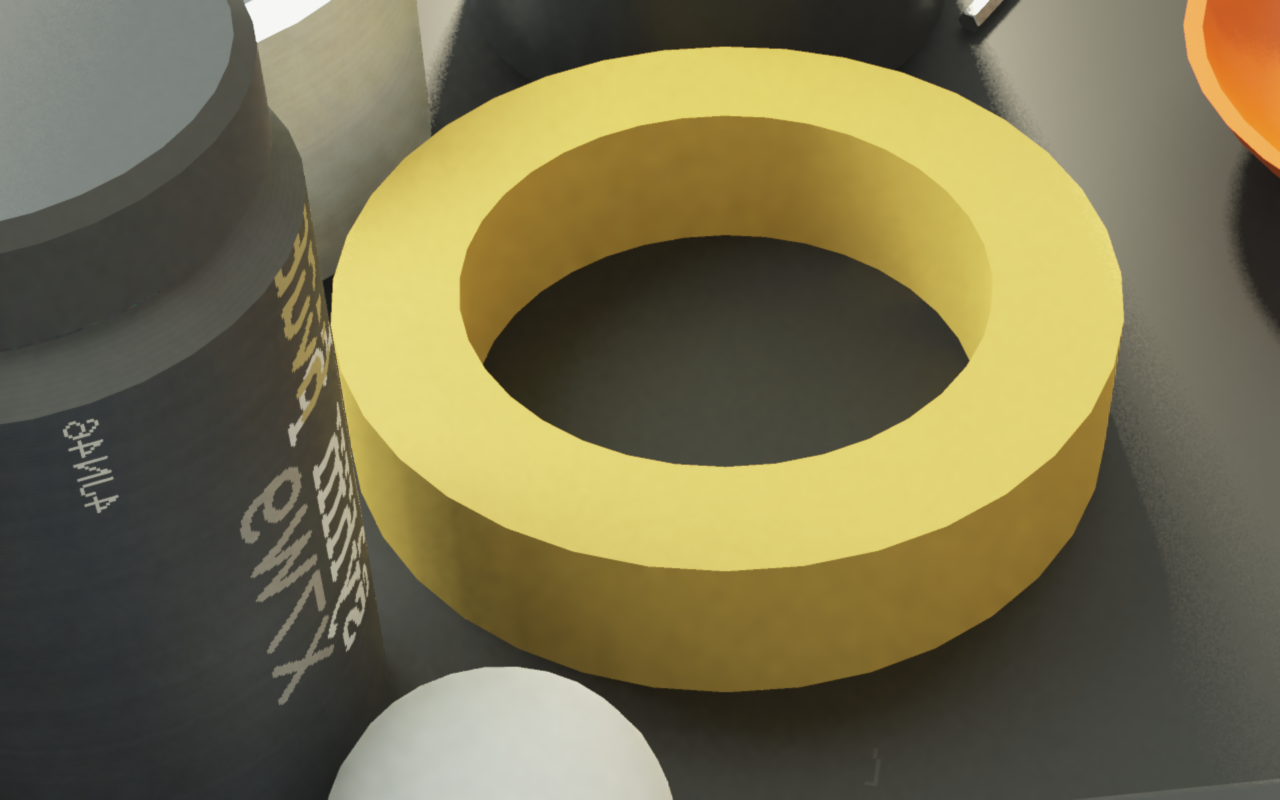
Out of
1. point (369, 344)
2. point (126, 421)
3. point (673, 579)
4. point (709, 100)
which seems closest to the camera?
point (126, 421)

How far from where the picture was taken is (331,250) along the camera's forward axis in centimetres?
36.4

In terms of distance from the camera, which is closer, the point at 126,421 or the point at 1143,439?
the point at 126,421

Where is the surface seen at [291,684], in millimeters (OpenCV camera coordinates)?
(-40, 32, 261)

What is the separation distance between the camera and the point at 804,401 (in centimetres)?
34.3

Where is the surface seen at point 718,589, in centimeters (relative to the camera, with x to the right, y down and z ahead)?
(1.0, 2.4, 29.0)

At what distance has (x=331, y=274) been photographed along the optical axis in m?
0.367

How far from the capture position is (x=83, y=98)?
219 mm

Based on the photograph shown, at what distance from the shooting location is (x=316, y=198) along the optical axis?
356 millimetres

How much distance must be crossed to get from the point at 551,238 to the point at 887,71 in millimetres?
59

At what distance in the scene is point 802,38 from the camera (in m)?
0.384

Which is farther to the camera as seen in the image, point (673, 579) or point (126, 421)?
point (673, 579)

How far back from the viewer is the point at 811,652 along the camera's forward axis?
0.983ft

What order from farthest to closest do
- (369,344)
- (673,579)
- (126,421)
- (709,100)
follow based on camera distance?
(709,100)
(369,344)
(673,579)
(126,421)

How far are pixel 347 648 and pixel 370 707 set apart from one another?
15mm

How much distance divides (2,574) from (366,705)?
0.063 metres

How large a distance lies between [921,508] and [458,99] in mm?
142

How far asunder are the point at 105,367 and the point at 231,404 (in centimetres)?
1.6

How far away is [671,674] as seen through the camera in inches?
11.91

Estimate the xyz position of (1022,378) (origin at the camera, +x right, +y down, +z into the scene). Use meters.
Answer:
(0.052, -0.003, 0.310)

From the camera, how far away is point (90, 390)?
217mm

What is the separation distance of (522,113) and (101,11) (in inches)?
5.22
